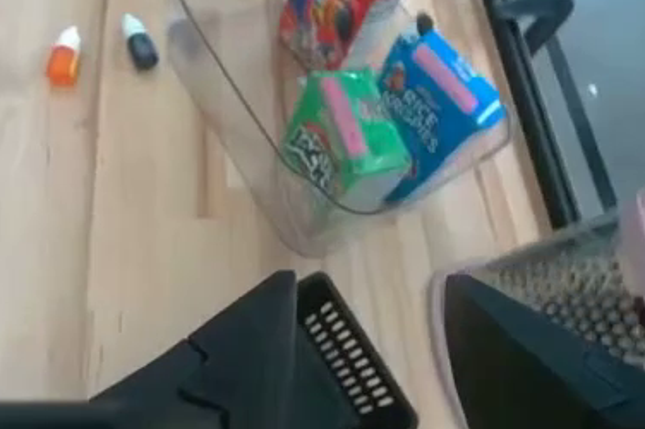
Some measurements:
- Direction in the image for moving the small orange-and-white vial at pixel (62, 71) to the green packet? Answer up or down.
- Down
- Which direction, right or left, gets the small orange-and-white vial over to the green packet?
- Right
